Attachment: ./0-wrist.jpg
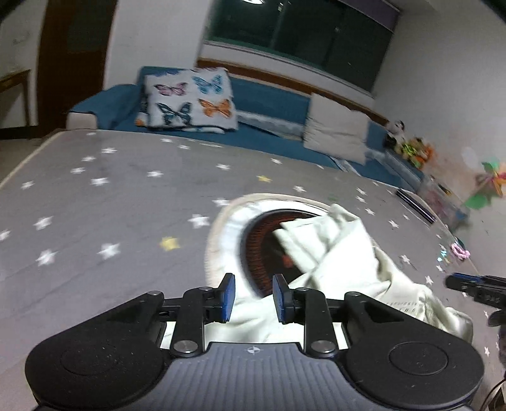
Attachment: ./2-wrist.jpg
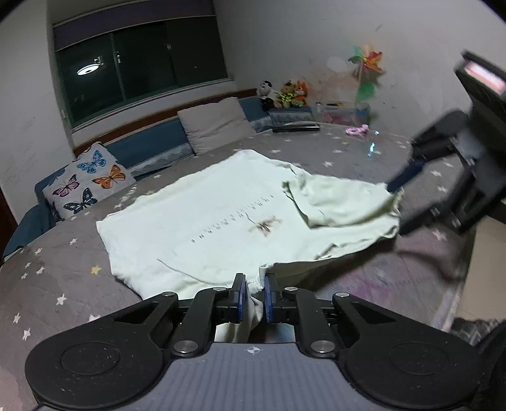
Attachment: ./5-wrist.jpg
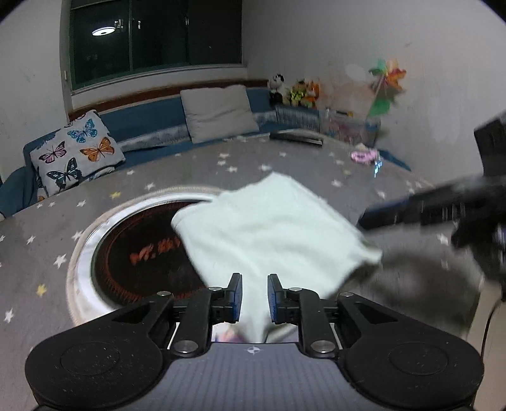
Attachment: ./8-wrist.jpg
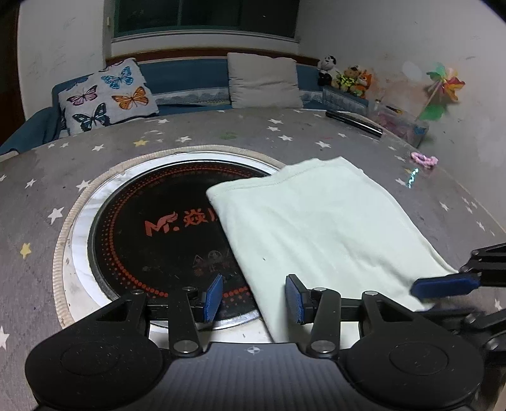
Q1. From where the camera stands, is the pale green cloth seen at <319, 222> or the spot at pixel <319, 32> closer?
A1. The pale green cloth seen at <319, 222> is closer to the camera.

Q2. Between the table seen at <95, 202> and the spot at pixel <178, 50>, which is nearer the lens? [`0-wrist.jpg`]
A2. The table seen at <95, 202> is nearer.

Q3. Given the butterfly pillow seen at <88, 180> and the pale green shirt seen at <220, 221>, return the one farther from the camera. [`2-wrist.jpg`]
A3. I think the butterfly pillow.

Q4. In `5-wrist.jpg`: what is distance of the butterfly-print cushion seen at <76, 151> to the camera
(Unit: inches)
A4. Roughly 44.5 in.

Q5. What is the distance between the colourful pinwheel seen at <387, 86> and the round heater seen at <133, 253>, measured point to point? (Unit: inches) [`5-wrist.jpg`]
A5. Around 65.2 in, point to point.

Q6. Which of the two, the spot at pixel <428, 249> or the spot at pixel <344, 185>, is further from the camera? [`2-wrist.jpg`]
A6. Probably the spot at pixel <344, 185>.

